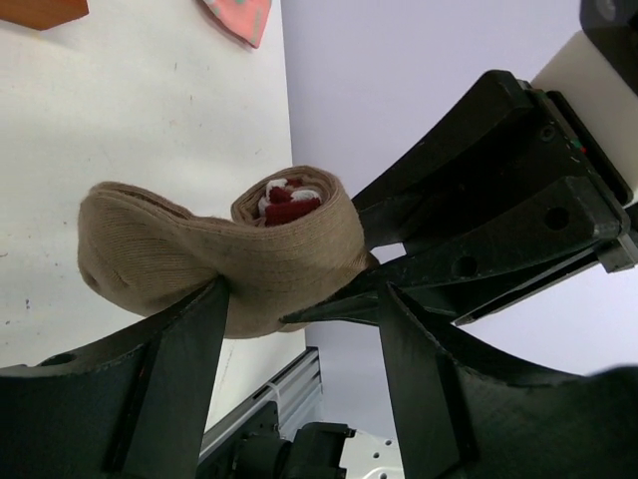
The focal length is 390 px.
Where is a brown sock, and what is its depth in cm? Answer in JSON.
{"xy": [147, 251], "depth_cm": 12.9}
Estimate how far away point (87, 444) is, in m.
0.06
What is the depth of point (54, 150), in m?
0.28
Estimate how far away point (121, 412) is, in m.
0.07
